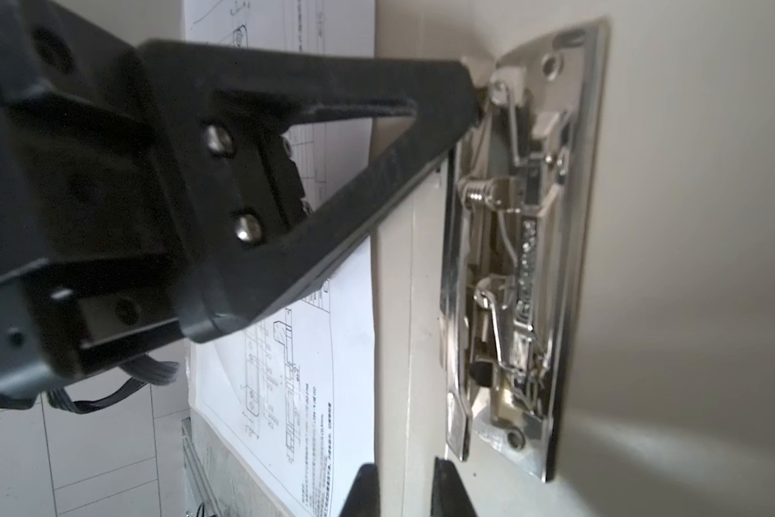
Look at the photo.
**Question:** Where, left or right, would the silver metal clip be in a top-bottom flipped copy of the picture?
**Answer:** Right.

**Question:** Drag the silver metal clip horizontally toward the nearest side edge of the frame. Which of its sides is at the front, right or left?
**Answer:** Right.

